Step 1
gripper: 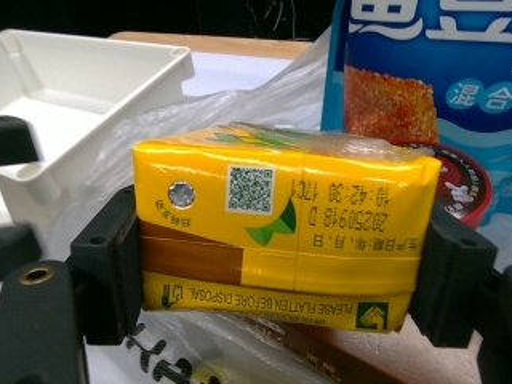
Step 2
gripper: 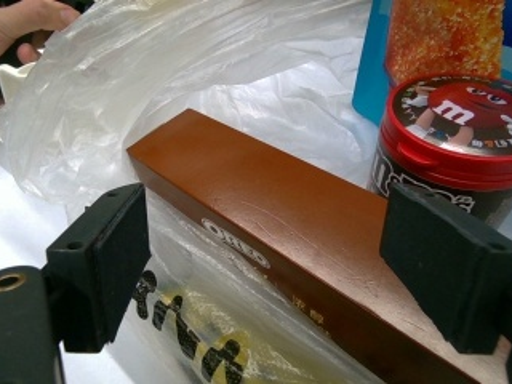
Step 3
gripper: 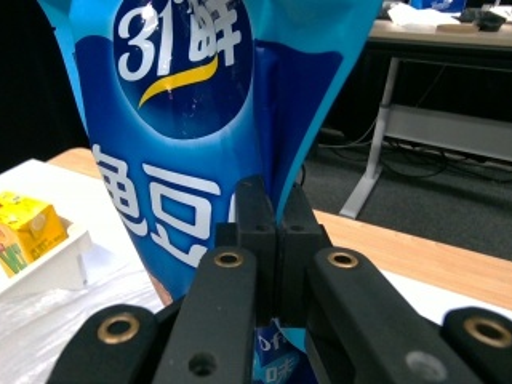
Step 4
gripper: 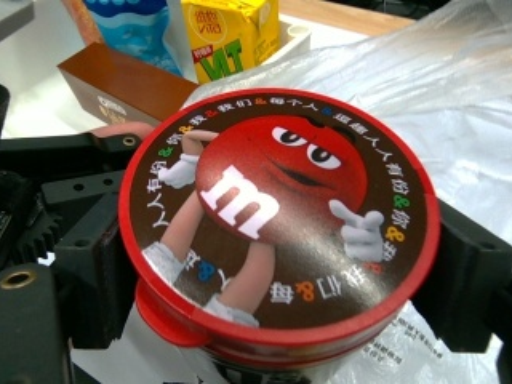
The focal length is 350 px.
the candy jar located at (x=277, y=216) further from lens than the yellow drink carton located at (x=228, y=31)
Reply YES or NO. NO
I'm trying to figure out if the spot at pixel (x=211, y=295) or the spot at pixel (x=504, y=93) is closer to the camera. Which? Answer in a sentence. The nearer one is the spot at pixel (x=211, y=295).
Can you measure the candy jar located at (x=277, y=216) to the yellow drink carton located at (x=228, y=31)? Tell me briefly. Just about 22.2 centimeters.
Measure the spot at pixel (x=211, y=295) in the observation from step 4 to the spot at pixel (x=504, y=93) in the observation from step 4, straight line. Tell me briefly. Roughly 22.1 centimeters in a straight line.
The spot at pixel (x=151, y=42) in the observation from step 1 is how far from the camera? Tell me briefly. 58.6 centimeters from the camera.
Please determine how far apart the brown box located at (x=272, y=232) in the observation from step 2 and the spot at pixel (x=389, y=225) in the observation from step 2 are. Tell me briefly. 4.9 centimeters
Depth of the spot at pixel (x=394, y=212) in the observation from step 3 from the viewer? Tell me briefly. 148.3 centimeters.
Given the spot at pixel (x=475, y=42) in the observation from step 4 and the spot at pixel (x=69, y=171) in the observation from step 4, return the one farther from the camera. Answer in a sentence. The farther one is the spot at pixel (x=475, y=42) in the observation from step 4.
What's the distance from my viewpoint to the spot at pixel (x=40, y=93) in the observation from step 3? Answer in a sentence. That's 122.1 centimeters.
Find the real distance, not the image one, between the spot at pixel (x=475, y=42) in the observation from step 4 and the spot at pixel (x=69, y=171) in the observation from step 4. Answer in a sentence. That's roughly 20.9 centimeters.
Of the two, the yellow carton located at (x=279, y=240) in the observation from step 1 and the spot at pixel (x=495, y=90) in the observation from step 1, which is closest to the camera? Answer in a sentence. The yellow carton located at (x=279, y=240) in the observation from step 1 sits closer.
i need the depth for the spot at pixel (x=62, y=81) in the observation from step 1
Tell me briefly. Close to 43.2 centimeters.
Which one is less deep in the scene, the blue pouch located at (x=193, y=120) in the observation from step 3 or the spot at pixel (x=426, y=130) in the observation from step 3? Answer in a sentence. It's the blue pouch located at (x=193, y=120) in the observation from step 3.
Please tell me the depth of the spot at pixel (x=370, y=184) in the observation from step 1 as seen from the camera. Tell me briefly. Depth: 7.4 centimeters.
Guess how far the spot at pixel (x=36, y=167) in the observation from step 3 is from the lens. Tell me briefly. Depth: 57.8 centimeters.
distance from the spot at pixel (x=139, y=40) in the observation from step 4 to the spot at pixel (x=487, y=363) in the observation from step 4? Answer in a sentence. The distance is about 35.8 centimeters.
